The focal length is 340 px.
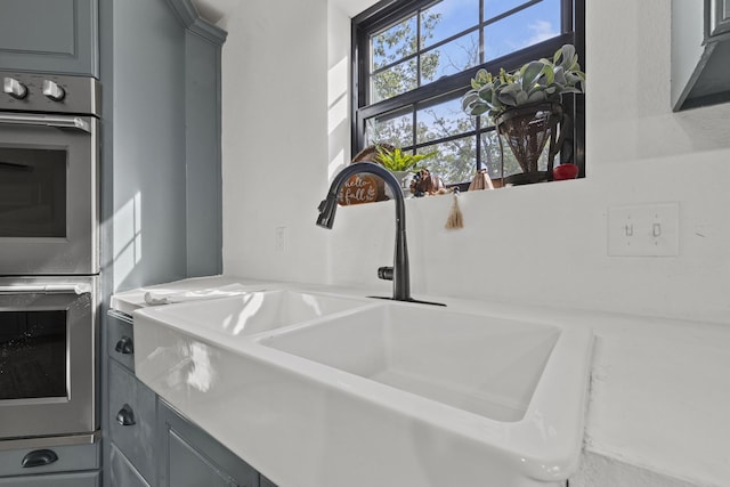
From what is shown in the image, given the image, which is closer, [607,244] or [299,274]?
[607,244]

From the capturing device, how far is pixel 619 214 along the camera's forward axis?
0.79m

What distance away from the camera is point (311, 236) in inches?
58.3

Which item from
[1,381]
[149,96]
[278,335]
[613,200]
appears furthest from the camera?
[149,96]

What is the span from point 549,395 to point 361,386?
0.60ft

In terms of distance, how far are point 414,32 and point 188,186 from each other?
137 cm

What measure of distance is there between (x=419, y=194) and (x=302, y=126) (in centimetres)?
68

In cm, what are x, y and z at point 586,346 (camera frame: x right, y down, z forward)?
(32, 15, 50)

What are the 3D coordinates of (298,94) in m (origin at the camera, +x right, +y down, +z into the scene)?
(-0.31, -0.69, 1.58)

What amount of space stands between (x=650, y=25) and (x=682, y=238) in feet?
1.58

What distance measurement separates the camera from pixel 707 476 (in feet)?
0.79

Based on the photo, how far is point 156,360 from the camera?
26.9 inches

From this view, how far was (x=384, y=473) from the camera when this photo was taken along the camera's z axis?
0.30m

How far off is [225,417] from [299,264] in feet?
3.49

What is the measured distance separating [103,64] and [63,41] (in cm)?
13

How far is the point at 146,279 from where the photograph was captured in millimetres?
1503

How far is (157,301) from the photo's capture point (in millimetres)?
979

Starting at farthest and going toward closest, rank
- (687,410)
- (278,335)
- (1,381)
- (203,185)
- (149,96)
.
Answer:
(203,185)
(149,96)
(1,381)
(278,335)
(687,410)

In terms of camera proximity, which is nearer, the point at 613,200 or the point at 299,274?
the point at 613,200

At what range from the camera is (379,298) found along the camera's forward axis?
100 centimetres

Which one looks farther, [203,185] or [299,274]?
[203,185]

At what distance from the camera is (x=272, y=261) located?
5.46ft

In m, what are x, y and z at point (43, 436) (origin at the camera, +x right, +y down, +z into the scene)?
(-1.09, 0.66, 1.17)
